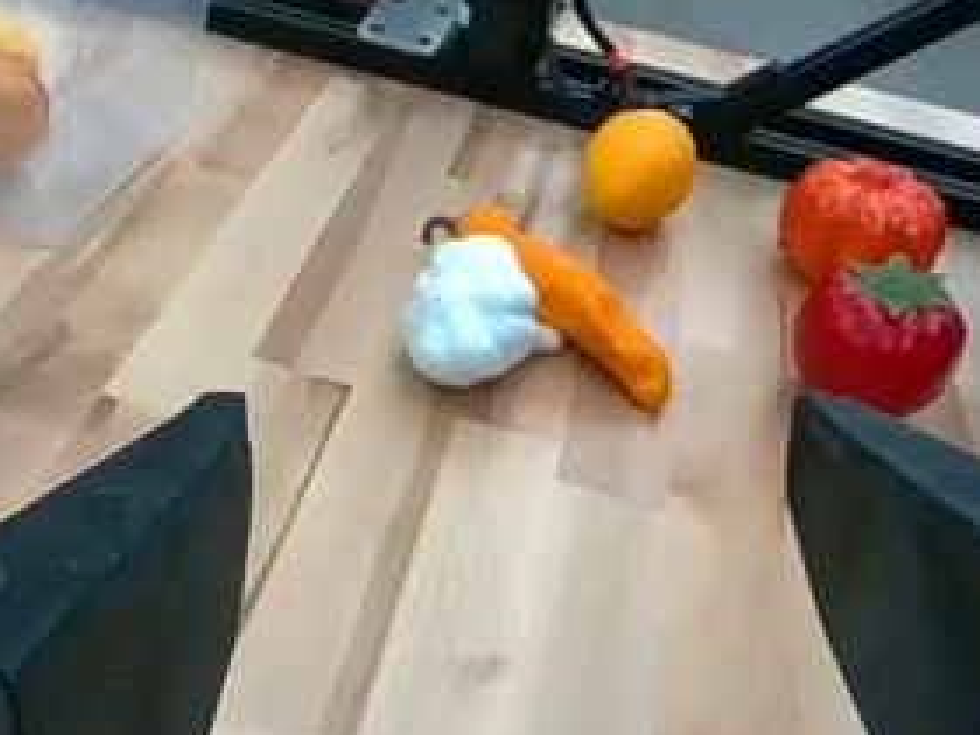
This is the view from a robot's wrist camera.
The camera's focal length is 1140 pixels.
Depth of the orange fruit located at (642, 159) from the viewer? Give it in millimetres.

574 mm

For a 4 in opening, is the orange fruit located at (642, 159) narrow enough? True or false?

true

